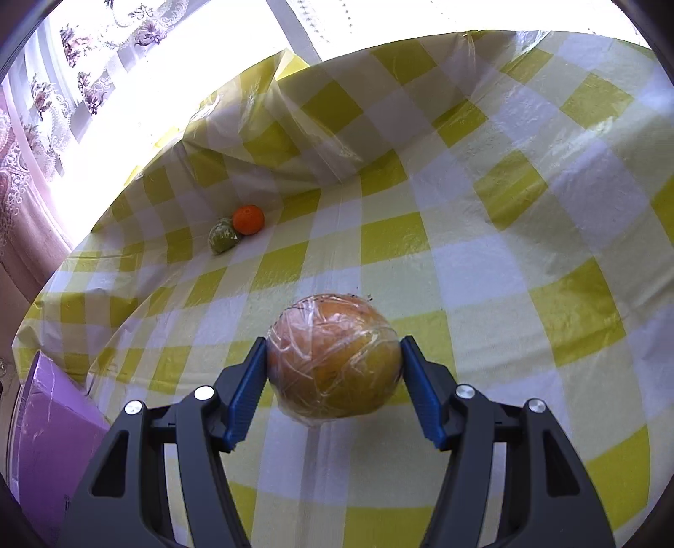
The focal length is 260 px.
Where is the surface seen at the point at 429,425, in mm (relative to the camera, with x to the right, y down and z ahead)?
(31, 48, 71)

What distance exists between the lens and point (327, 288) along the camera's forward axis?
0.205m

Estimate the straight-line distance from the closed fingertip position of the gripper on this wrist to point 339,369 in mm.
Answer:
40

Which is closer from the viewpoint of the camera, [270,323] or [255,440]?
[255,440]

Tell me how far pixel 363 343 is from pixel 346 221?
18.9 cm

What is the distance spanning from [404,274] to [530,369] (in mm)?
110

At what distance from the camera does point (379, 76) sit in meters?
0.232

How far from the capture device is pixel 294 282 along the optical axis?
0.744ft

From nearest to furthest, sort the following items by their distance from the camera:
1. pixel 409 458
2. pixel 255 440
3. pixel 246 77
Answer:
pixel 409 458 → pixel 255 440 → pixel 246 77

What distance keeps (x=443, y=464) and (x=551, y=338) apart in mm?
89

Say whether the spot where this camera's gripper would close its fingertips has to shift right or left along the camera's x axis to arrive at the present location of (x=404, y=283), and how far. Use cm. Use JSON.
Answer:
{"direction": "right", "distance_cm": 4.7}

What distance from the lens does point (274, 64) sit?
21.3cm

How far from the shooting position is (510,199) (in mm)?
160

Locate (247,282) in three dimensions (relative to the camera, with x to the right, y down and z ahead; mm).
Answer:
(-92, 4, 260)

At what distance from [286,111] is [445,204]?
210 millimetres

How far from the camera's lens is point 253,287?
9.81 inches

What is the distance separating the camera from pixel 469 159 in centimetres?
20.2

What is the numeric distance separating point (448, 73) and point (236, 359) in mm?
368

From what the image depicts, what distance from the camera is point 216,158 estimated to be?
11.92 inches

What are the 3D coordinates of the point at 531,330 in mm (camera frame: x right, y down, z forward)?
(110, 29, 114)

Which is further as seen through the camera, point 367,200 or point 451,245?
point 367,200

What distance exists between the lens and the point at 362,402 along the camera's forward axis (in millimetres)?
92

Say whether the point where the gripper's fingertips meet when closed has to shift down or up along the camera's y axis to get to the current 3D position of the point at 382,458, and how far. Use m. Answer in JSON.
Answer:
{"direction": "down", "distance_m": 0.053}

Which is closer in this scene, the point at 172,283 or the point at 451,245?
the point at 451,245

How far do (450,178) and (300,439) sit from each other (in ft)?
0.799

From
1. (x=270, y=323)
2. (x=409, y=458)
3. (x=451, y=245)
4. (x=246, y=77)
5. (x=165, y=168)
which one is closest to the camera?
(x=409, y=458)

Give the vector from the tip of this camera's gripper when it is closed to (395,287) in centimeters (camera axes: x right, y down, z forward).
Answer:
(4.0, -3.0, 5.0)
